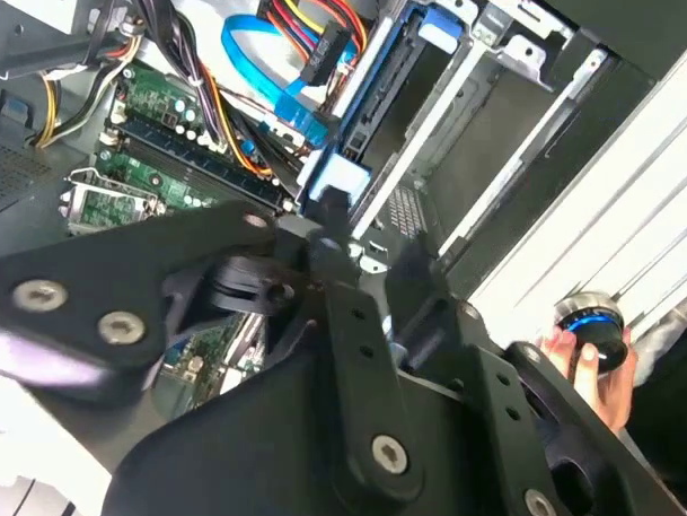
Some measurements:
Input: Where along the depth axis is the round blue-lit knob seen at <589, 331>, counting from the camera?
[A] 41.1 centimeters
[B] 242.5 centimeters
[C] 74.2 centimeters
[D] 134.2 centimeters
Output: A
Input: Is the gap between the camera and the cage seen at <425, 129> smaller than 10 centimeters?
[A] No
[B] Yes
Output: A
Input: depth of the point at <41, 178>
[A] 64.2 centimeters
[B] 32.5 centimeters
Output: B
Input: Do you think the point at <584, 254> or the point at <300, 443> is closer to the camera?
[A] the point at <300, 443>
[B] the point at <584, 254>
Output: A
